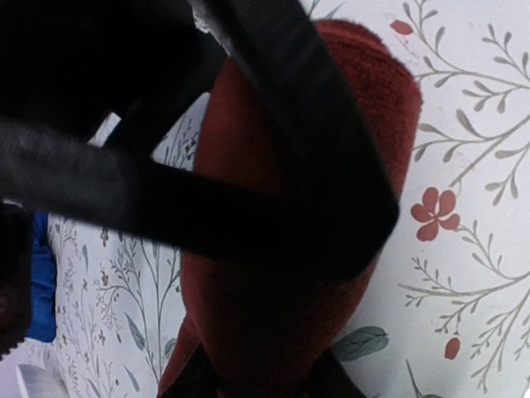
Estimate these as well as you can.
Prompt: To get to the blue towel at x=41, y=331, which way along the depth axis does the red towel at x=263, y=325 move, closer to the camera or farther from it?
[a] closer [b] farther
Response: [b] farther

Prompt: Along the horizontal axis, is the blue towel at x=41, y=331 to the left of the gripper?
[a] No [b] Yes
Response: [b] Yes

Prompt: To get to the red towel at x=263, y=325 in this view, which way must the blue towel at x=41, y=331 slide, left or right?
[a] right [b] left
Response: [a] right

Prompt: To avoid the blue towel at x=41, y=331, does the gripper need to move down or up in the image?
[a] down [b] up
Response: [b] up

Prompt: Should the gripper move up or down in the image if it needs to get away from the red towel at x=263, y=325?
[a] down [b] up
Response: [a] down

